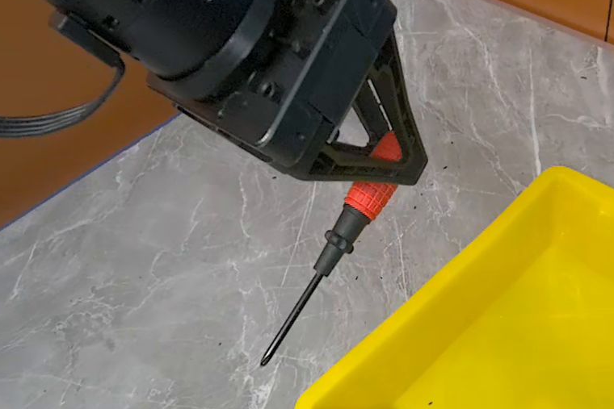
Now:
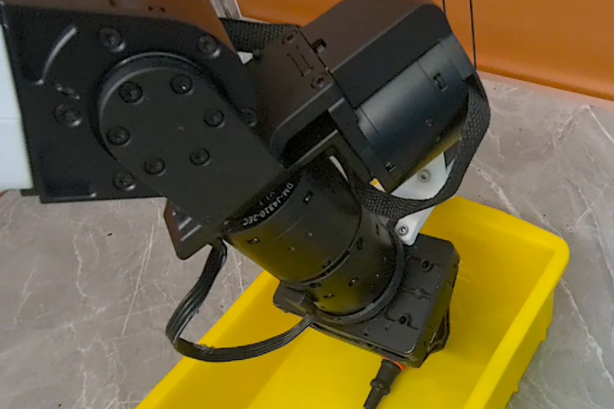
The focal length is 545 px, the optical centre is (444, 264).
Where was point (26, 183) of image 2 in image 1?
moved
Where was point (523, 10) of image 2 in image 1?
out of view
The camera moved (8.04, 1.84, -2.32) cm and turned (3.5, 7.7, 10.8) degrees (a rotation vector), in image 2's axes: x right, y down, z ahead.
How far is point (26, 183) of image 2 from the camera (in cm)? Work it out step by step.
Match in image 1: it moved, so can't triangulate
Depth by eye ~ 16.1 cm
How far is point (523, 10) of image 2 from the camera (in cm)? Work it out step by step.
Match in image 1: out of view, so can't triangulate
Depth by eye ~ 57.3 cm
